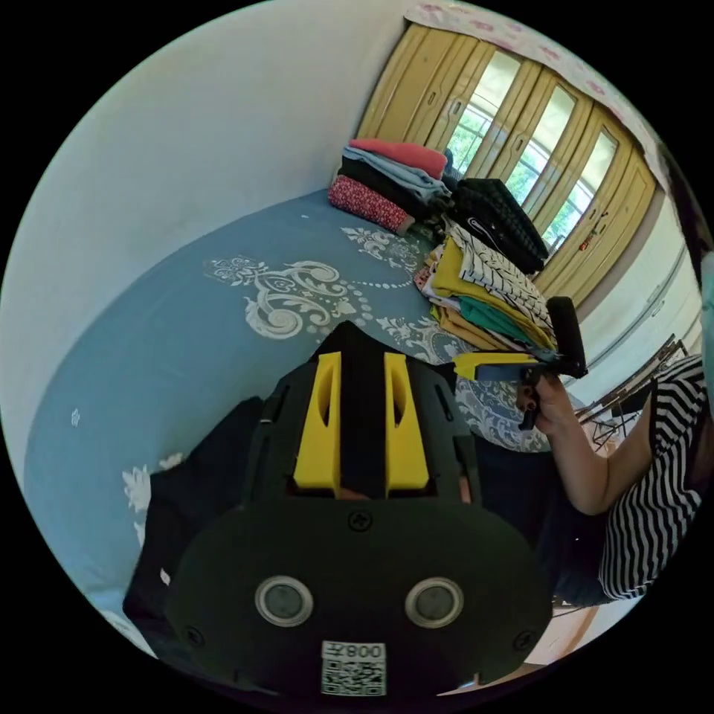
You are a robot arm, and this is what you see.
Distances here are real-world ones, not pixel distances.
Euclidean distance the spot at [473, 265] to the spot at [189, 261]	660 mm
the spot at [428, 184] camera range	607 mm
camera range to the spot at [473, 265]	389 mm
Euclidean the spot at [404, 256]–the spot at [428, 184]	348 mm
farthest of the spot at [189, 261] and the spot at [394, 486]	the spot at [189, 261]
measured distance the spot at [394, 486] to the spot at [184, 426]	287 mm
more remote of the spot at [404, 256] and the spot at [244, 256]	the spot at [404, 256]
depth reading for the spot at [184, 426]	210 mm
